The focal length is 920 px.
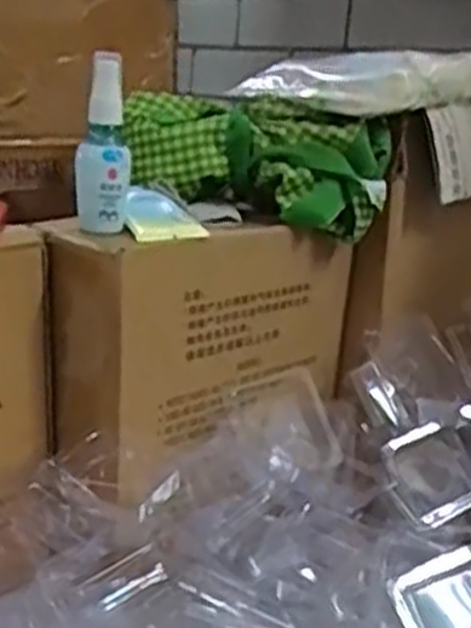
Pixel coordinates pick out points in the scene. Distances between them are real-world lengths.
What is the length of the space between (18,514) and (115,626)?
13.7cm

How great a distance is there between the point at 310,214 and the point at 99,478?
0.278m

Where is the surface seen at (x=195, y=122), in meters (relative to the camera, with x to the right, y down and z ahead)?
(-0.034, -0.156, 0.785)

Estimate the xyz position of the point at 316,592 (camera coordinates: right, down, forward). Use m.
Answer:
(0.059, 0.200, 0.648)

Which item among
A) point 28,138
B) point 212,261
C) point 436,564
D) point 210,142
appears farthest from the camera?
point 28,138

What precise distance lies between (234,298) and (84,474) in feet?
0.619

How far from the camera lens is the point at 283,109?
31.32 inches

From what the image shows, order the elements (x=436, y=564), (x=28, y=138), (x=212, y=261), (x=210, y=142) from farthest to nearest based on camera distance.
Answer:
(x=28, y=138), (x=210, y=142), (x=212, y=261), (x=436, y=564)

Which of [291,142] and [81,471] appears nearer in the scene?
[81,471]

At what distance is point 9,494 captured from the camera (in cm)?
66.8

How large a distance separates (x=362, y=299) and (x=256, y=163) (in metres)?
0.173

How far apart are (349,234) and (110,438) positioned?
10.67 inches

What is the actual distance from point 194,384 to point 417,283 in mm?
243

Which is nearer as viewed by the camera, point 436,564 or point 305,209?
point 436,564

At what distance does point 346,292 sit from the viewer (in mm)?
852

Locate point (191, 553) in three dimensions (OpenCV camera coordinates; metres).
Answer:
(-0.030, 0.168, 0.631)

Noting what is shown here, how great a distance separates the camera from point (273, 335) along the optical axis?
0.783m

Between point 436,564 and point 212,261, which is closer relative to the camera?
point 436,564

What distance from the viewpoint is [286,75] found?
79.9cm

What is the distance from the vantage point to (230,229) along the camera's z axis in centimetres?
73.9

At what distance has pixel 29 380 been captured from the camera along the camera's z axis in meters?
0.672

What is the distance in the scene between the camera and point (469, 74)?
0.821 m

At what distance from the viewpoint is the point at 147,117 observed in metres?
0.800
